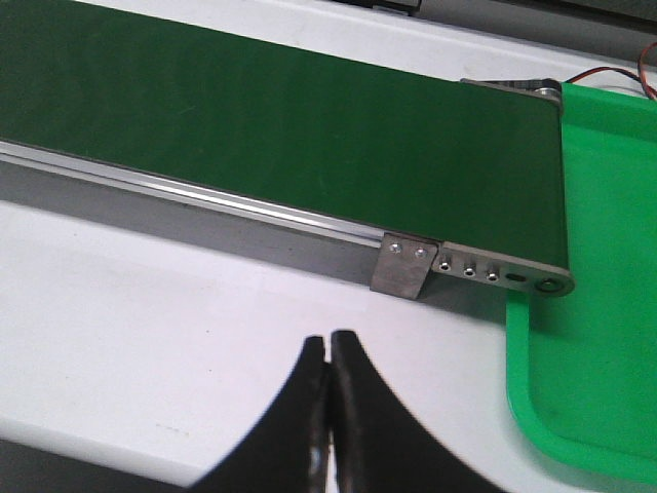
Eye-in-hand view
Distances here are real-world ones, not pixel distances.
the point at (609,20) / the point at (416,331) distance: 40.3 cm.
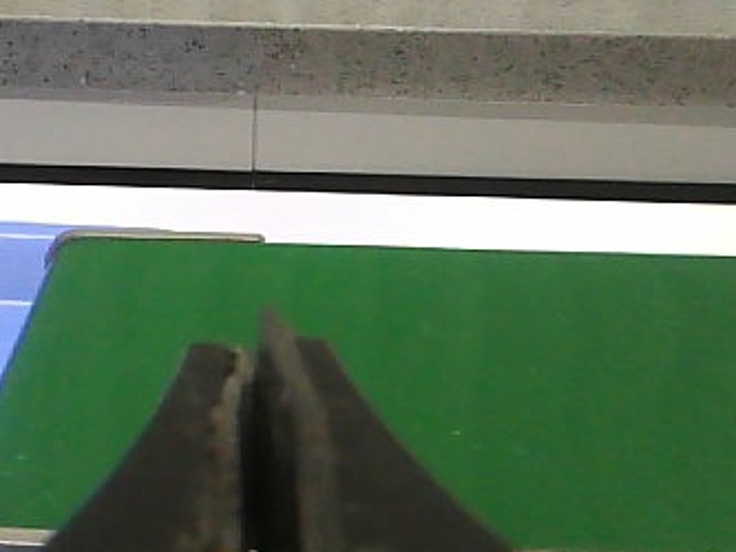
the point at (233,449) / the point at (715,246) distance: 51.4 cm.
